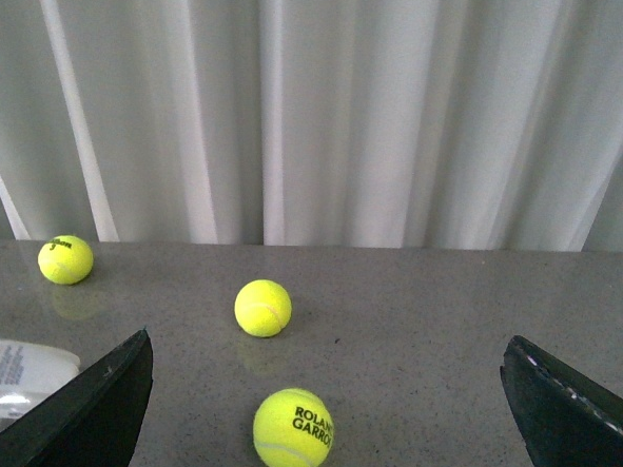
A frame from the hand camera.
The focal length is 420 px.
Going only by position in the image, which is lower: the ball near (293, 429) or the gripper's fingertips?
the ball near (293, 429)

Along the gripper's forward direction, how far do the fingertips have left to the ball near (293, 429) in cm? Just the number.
14.0

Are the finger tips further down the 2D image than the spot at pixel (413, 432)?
no

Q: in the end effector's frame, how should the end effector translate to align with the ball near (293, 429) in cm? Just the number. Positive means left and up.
(0.3, -21.9)

